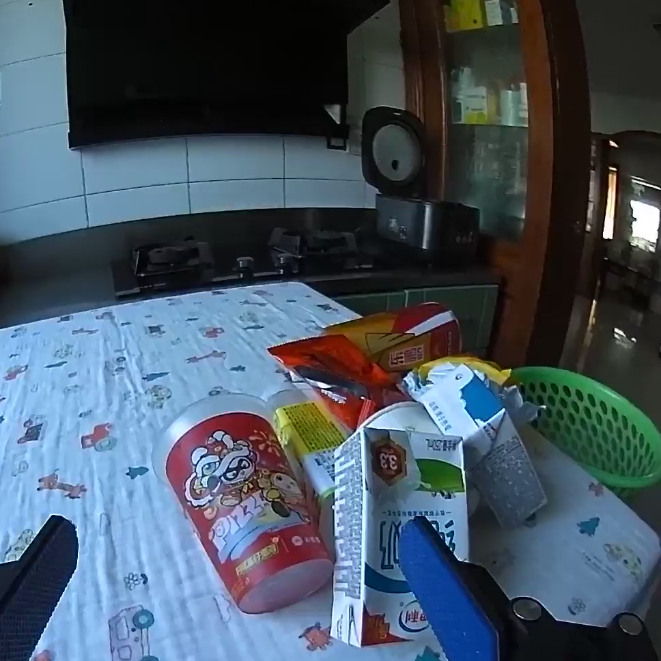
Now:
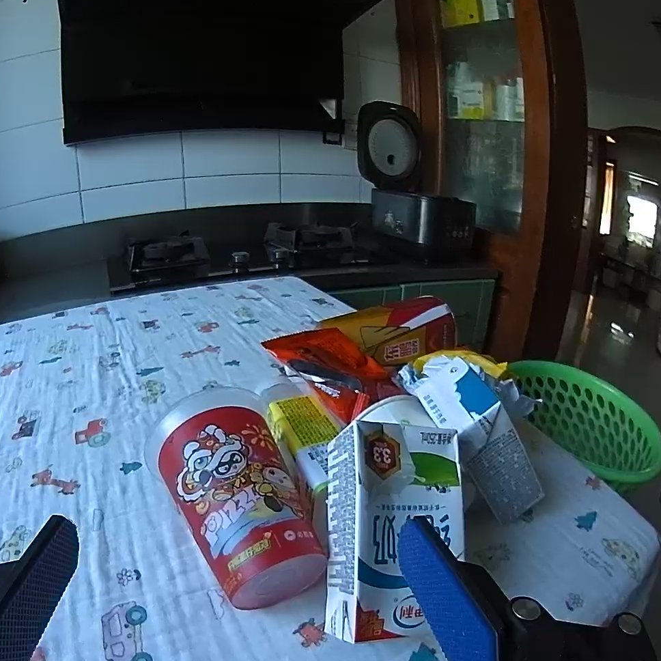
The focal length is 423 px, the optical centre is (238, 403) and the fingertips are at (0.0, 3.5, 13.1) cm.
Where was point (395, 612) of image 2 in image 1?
[401, 616]
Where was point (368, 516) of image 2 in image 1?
[375, 522]
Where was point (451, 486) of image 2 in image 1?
[456, 492]
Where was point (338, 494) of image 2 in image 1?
[345, 500]
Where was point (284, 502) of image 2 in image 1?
[291, 507]
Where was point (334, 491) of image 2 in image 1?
[341, 497]
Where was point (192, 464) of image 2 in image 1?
[200, 470]
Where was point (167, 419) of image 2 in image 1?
[174, 425]
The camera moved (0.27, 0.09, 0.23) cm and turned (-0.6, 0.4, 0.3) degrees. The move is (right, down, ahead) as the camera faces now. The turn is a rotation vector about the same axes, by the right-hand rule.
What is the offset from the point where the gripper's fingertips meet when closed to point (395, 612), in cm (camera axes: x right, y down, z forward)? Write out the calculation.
Match in image 1: (401, 616)
Lens distortion: too large to triangulate
Depth by eye: about 17.0 cm
Right of the camera: about 7.3 cm
Down from the camera: about 9.7 cm
From the fingertips = (right, down, depth) - fingertips = (7.3, 9.7, 17.0) - (0.0, 3.5, 13.1) = (7.3, 6.2, 3.9) cm
Would closing now pinch that exact spot? no
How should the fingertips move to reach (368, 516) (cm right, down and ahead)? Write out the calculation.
Match in image 1: (375, 522)
Lens distortion: small
Corrected for the turn = (375, 522) rotated by (0.6, -0.4, -0.3) degrees = (372, 516)
Shift in x = 372 - 368 = 4 px, too small to triangulate
Depth by eye: about 18.5 cm
Right of the camera: about 6.1 cm
Down from the camera: about 5.3 cm
From the fingertips = (right, down, depth) - fingertips = (6.1, 5.3, 18.5) - (0.0, 3.5, 13.1) = (6.1, 1.8, 5.4) cm
Would closing now pinch that exact spot? no
